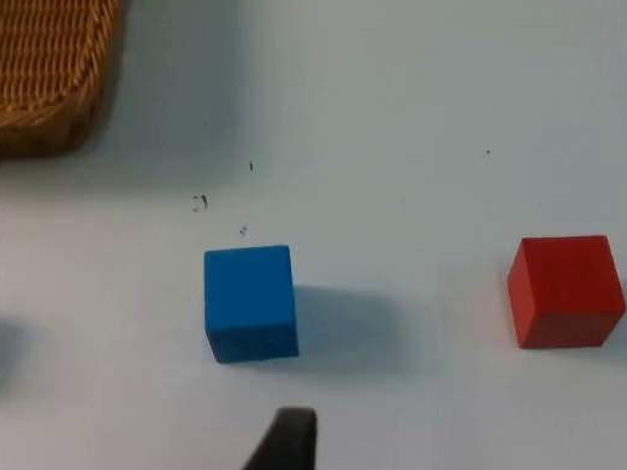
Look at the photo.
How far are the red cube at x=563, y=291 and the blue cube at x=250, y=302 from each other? 6.8 in.
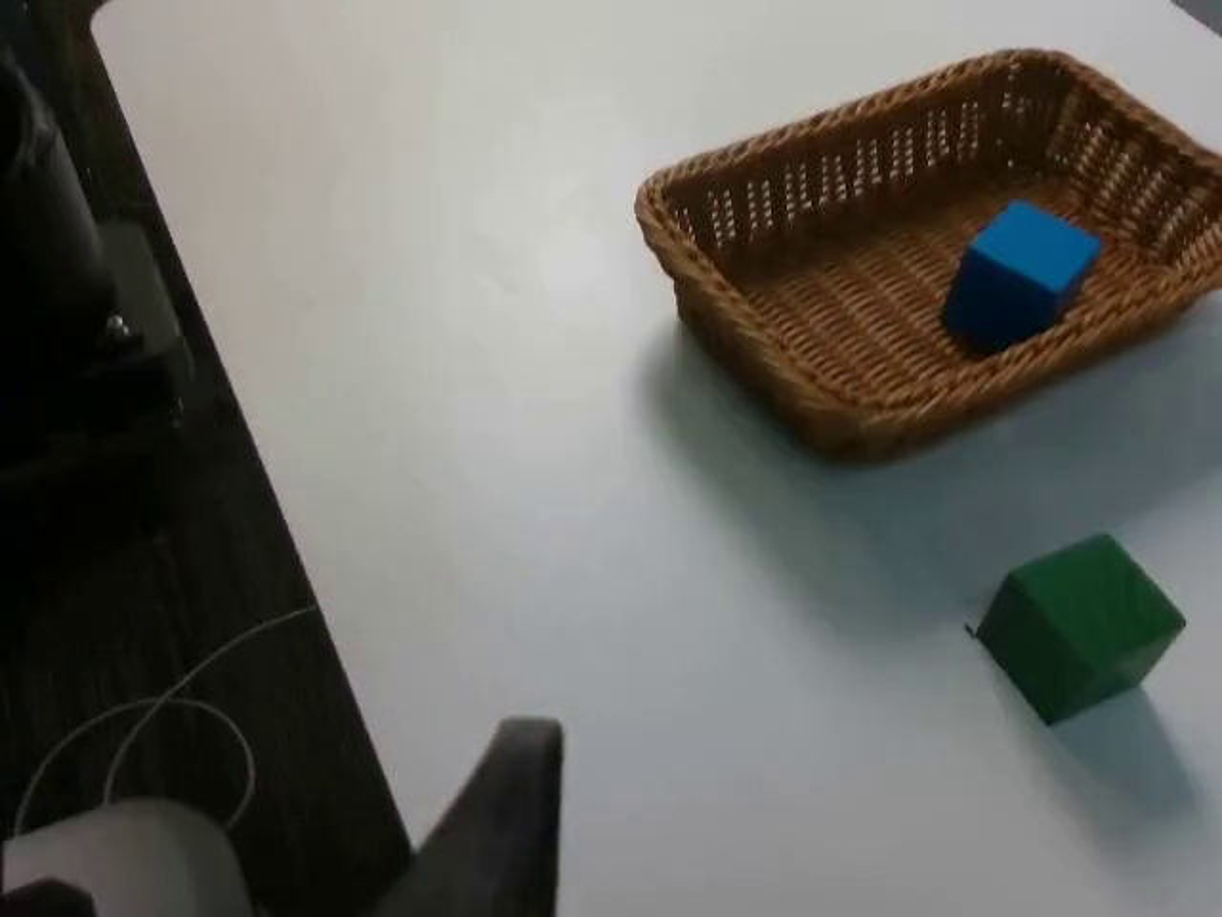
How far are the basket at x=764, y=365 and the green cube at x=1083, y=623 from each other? 6.6 in.
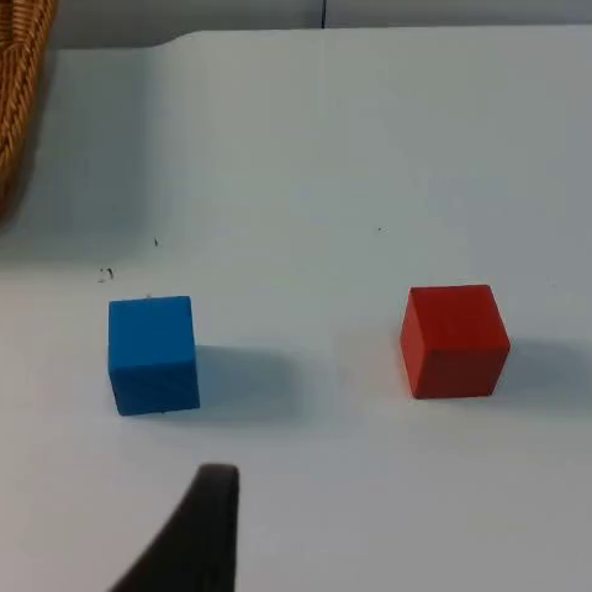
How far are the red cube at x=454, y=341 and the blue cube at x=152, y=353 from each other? 6.8 in.
